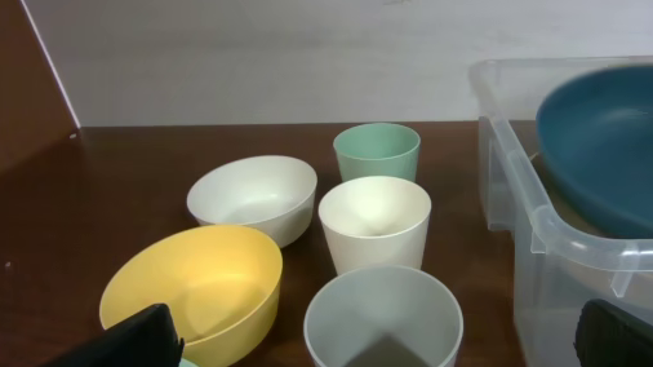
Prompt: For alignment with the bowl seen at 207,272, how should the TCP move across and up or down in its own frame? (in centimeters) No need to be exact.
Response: Left 14 centimetres / down 15 centimetres

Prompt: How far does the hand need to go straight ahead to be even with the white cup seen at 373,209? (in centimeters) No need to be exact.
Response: 21 centimetres

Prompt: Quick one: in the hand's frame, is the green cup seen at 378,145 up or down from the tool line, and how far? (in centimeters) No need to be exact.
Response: Down 8 centimetres

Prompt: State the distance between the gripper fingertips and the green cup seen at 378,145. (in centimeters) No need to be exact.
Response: 32 centimetres

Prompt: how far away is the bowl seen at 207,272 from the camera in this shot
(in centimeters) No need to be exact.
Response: 34 centimetres

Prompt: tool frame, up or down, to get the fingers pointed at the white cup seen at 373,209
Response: Down

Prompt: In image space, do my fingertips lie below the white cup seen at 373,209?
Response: Yes

